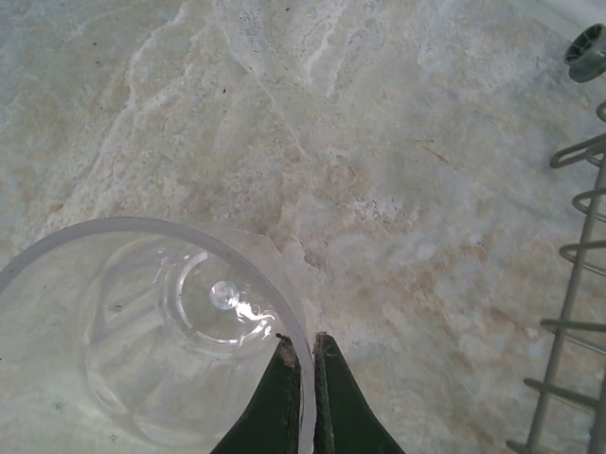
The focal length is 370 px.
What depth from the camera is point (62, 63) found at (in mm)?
193

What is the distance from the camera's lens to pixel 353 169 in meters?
0.215

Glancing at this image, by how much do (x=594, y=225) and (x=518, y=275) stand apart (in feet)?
0.230

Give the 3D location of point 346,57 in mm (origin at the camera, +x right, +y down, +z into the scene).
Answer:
(27, -105, 227)

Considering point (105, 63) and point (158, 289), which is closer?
point (158, 289)

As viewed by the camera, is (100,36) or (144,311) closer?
(144,311)

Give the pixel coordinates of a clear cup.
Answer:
(162, 331)

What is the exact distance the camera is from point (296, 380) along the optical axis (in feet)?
0.247

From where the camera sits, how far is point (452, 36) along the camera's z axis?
24.5 centimetres

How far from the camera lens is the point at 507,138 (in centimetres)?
24.0

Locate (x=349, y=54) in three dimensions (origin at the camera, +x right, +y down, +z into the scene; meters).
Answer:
(0.030, -0.107, 0.227)

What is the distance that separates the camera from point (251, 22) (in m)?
0.218

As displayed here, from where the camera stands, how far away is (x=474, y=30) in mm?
250

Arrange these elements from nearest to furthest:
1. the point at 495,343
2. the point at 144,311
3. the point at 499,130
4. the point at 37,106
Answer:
1. the point at 144,311
2. the point at 37,106
3. the point at 495,343
4. the point at 499,130

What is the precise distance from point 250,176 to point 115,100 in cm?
8.1

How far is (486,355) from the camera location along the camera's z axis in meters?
0.211

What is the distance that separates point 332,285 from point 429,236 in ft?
0.214

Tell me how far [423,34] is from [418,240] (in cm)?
13.7
